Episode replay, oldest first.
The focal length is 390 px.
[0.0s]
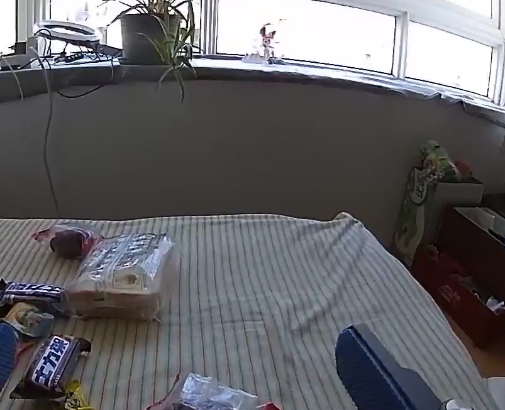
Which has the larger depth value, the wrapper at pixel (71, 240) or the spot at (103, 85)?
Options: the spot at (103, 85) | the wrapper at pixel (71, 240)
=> the spot at (103, 85)
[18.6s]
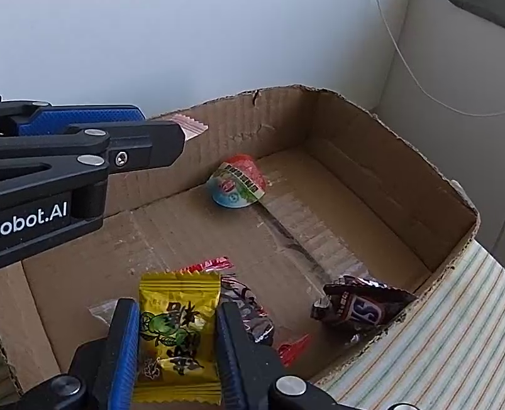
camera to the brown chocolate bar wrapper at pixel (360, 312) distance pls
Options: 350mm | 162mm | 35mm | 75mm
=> 162mm
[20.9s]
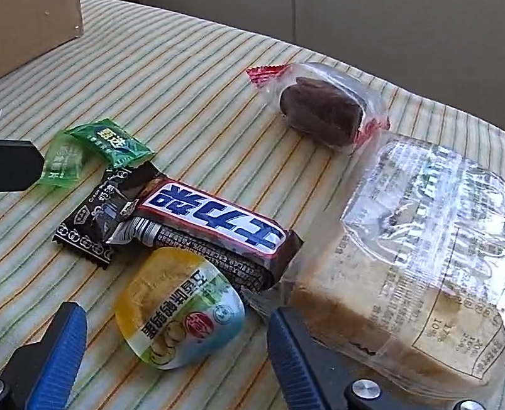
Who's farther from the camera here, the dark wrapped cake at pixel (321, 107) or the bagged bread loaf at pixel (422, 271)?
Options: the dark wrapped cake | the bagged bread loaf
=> the dark wrapped cake
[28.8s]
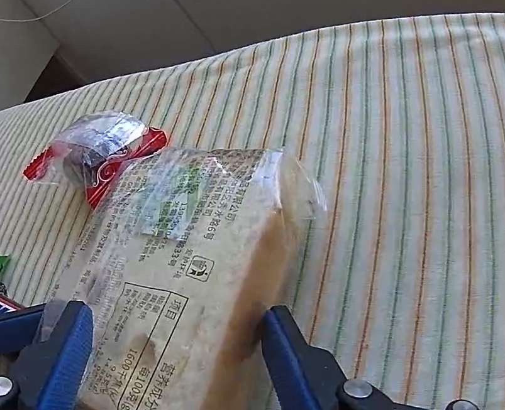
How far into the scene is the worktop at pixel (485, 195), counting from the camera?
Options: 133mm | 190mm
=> 133mm
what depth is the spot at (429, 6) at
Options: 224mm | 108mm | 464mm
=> 464mm
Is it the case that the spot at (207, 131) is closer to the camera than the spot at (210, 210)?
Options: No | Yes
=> No
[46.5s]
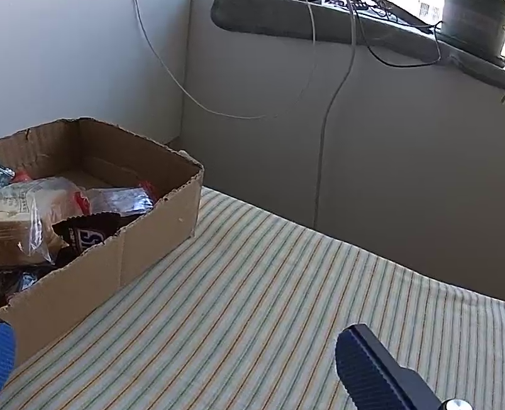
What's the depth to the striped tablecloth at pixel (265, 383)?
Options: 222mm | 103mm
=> 222mm
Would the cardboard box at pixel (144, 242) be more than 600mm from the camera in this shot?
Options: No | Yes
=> No
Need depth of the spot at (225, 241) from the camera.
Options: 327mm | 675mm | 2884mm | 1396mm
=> 327mm
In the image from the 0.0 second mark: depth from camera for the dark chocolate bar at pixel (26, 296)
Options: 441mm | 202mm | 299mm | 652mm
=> 299mm
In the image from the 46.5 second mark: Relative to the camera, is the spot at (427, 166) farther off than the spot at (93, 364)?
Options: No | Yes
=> Yes
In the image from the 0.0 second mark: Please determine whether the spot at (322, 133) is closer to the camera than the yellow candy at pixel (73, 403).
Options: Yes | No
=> No
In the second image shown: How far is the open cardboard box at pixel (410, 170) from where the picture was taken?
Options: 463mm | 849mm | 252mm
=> 252mm
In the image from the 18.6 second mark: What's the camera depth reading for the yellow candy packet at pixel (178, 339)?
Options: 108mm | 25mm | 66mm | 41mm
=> 108mm
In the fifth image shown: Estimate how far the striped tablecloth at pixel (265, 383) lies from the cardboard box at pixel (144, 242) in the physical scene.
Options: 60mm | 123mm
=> 123mm
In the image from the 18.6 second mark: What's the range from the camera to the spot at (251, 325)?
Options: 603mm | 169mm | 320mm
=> 169mm
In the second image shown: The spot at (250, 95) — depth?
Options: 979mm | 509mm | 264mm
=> 264mm
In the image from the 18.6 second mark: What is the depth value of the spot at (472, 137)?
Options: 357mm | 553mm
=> 553mm
